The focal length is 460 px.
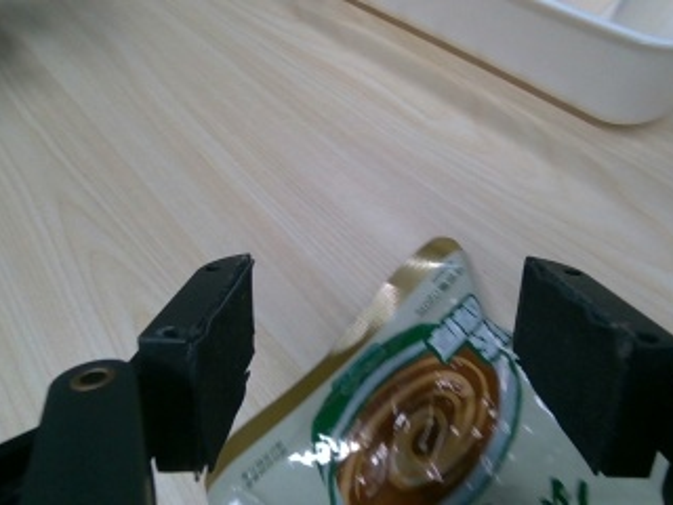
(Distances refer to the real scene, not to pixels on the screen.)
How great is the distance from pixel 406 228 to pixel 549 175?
67 mm

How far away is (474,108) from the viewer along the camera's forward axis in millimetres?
221

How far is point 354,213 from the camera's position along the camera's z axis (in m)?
0.202

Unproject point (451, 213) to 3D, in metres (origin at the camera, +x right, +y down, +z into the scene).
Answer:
(0.049, -0.017, 0.195)

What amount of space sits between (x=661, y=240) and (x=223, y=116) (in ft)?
0.684

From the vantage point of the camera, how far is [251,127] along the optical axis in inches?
9.27

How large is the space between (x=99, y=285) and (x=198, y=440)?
15.8cm

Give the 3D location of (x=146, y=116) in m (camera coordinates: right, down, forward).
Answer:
(-0.104, -0.074, 0.250)

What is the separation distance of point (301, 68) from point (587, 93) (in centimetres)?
14.3

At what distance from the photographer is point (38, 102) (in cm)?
27.0

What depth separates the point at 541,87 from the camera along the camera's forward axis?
211mm

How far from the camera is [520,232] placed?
18.7cm

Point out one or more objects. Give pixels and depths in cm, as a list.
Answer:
- flat snack packet (421, 411): 14.1 cm

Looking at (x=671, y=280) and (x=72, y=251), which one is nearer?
(x=671, y=280)

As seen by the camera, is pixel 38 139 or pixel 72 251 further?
pixel 38 139

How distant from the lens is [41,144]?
253mm

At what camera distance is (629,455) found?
0.071m

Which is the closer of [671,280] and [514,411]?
[514,411]
